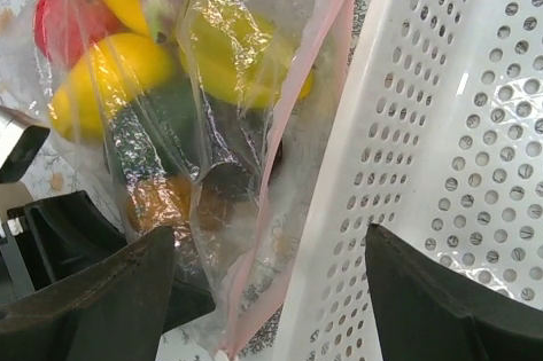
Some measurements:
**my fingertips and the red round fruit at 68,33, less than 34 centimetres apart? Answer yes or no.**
yes

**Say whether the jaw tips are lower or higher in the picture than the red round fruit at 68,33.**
lower

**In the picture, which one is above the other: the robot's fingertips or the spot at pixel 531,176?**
the spot at pixel 531,176

